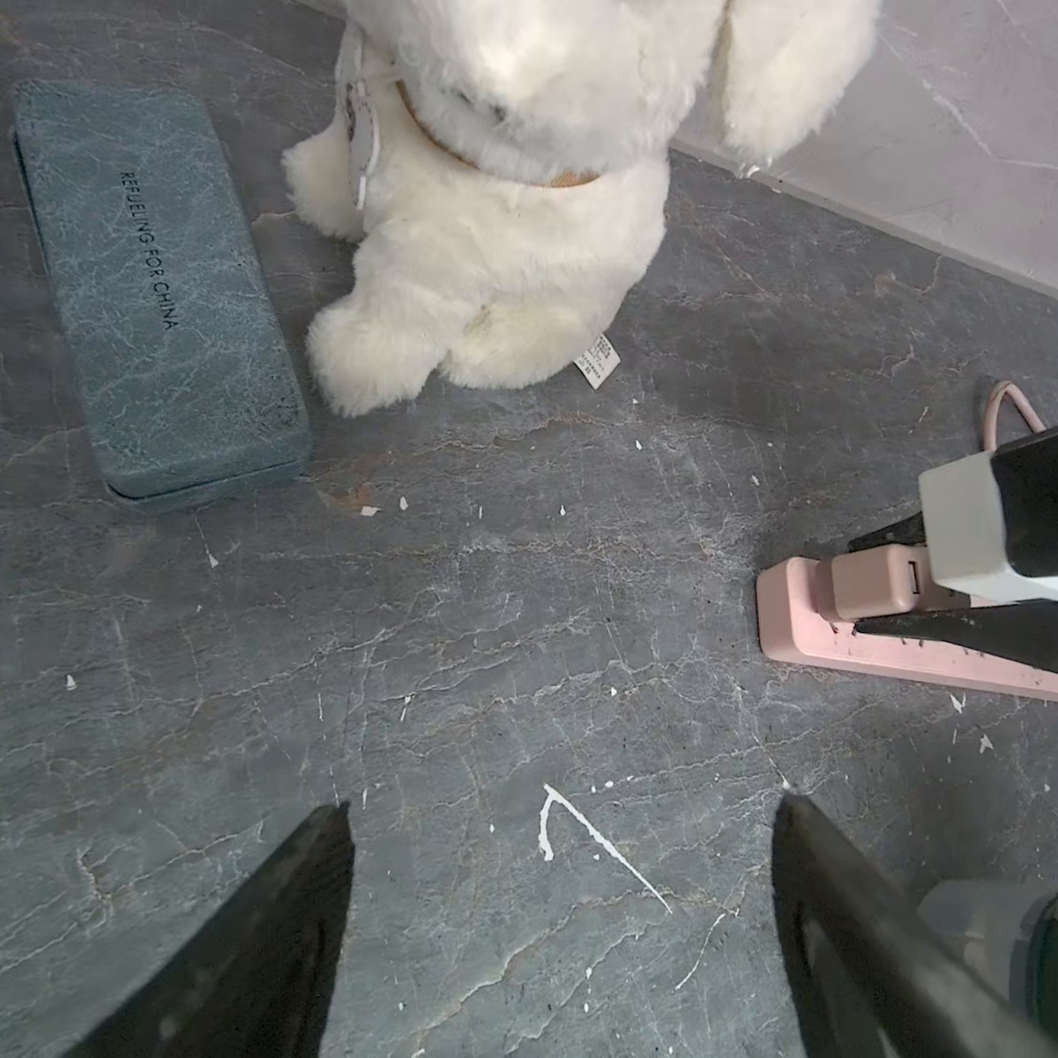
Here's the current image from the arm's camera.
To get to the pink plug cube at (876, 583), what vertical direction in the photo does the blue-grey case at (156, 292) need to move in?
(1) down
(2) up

1

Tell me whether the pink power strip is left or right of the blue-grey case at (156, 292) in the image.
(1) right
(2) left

1

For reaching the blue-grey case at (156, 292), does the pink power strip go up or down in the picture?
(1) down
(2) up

2

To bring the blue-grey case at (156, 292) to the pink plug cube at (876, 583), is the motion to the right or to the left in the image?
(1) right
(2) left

1

